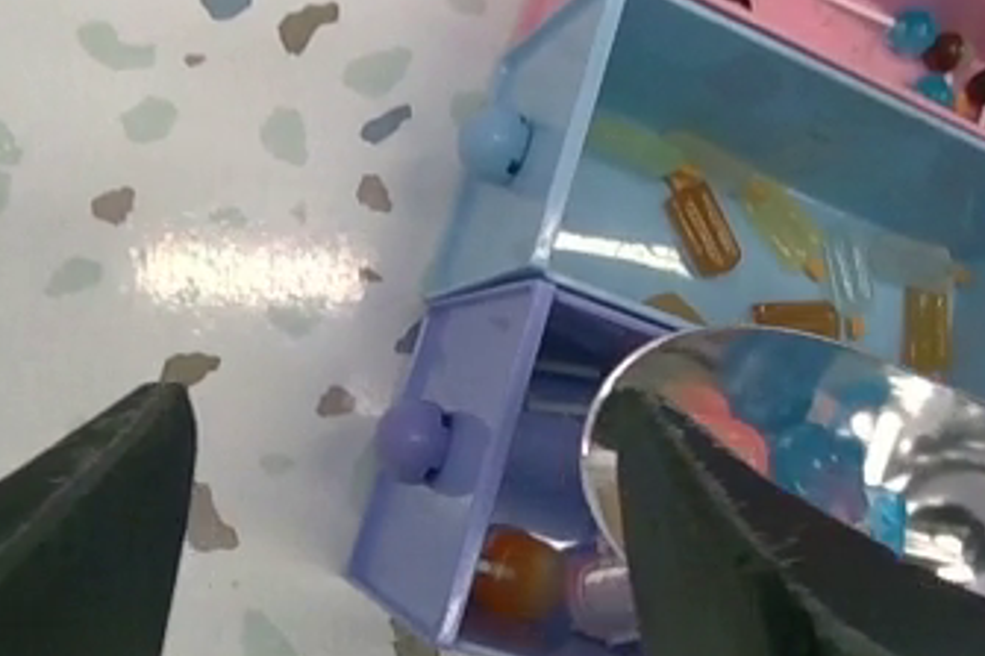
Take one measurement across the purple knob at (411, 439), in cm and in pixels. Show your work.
Actual size ≈ 1.8 cm
Edges: (411, 401), (411, 483)
Size in pixels = 483 - 401 = 82 px
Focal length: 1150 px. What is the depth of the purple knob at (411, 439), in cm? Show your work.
Distance from the camera = focal length · actual size / size in pixels = 1150 · 1.8 / 82 = 25.2 cm
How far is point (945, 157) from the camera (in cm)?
29.9
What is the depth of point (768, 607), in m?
0.079
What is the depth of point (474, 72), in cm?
32.2
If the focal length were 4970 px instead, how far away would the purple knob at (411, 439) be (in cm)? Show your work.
Distance from the camera = focal length · actual size / size in pixels = 4970 · 1.8 / 82 = 109.1 cm
